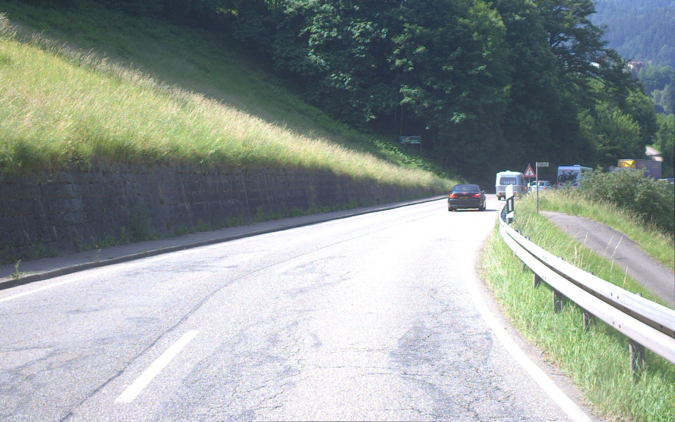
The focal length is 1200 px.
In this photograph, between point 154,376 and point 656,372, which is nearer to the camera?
point 656,372

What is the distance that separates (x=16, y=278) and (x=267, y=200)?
24.5m

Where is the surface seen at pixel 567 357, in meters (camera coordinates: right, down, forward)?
(1.96, 1.27, 10.15)

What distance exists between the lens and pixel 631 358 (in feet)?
27.7

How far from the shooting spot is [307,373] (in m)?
9.66

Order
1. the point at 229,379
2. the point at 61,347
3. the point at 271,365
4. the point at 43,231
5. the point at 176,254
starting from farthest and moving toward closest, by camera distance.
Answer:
the point at 176,254, the point at 43,231, the point at 61,347, the point at 271,365, the point at 229,379

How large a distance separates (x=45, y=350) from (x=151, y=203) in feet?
61.0

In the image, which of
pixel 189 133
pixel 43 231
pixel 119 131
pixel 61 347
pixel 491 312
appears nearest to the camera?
pixel 61 347

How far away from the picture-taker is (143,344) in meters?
11.6

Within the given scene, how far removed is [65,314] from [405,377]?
602 centimetres

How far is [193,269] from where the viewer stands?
2090cm

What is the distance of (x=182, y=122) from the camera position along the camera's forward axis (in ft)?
128

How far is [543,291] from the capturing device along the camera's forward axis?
43.7ft

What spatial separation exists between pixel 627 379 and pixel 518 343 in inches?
119

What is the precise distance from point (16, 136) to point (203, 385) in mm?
15585

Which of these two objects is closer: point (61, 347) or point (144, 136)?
point (61, 347)

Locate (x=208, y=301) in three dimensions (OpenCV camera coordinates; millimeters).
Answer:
(-1617, 1200, 15355)

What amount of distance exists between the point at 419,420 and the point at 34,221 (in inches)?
671

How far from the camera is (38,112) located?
81.3ft

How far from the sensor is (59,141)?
2506 cm

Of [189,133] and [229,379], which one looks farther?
[189,133]

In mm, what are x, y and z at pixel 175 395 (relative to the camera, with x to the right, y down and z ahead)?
(-1163, 1367, 8776)

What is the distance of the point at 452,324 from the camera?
12.9m
